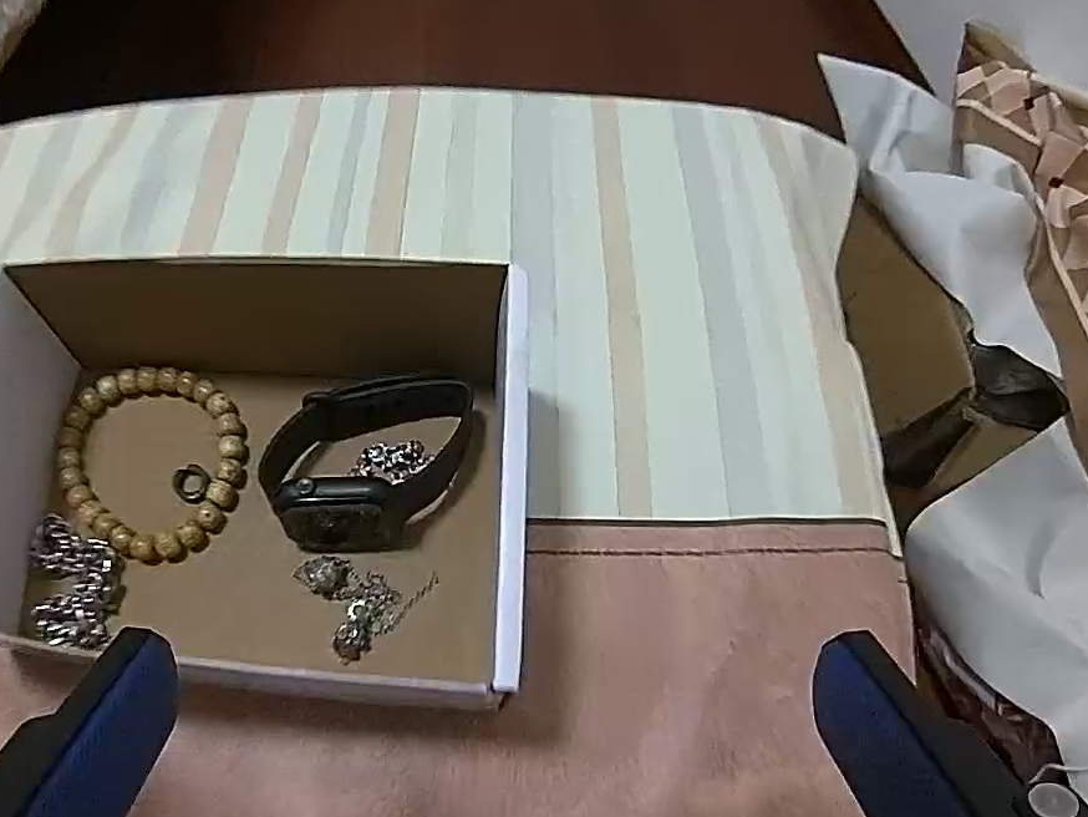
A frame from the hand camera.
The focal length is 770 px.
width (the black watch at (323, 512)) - 7 cm
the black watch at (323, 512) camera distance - 24 cm
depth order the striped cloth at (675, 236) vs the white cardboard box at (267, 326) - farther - the striped cloth
